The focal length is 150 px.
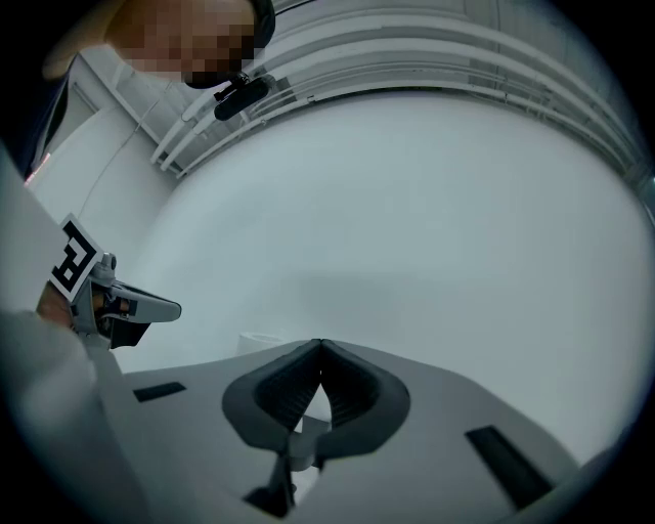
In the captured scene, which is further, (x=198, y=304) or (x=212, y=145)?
(x=212, y=145)

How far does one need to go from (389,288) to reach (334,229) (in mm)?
143

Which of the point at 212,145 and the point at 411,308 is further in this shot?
the point at 212,145

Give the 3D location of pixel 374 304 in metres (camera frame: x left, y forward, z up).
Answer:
(-0.065, 0.208, -0.058)

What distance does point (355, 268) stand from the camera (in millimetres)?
239

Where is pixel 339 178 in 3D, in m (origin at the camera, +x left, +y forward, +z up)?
(-0.028, 0.347, 0.204)

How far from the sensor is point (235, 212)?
42.6 centimetres

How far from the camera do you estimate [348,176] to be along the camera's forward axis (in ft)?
1.116

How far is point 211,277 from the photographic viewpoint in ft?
1.105

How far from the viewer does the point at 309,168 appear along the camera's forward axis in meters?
0.407

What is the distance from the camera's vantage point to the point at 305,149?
0.480 metres

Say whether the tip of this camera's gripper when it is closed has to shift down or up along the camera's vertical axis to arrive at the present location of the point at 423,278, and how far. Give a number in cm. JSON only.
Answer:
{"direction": "up", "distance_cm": 3.0}

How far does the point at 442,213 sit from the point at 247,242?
41.6cm

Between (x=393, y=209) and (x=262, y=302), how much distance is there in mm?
293

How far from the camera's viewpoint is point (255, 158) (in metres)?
0.608

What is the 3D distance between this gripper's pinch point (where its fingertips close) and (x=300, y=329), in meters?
0.131

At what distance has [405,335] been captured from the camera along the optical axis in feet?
0.586

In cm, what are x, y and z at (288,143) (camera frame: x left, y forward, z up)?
(17.3, 56.5, 51.8)

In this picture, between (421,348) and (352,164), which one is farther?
(352,164)

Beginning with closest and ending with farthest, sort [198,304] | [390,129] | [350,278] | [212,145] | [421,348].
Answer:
[421,348]
[350,278]
[198,304]
[390,129]
[212,145]

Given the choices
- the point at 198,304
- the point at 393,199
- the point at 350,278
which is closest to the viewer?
the point at 350,278

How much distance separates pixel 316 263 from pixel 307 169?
0.311m

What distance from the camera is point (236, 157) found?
745 mm

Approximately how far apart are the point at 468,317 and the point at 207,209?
0.838m

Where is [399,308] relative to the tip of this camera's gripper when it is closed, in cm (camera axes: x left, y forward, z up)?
(-10.5, 8.9, -0.9)

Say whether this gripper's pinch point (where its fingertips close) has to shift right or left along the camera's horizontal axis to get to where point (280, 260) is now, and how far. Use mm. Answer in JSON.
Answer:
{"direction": "left", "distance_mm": 83}

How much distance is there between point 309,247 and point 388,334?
0.193 metres
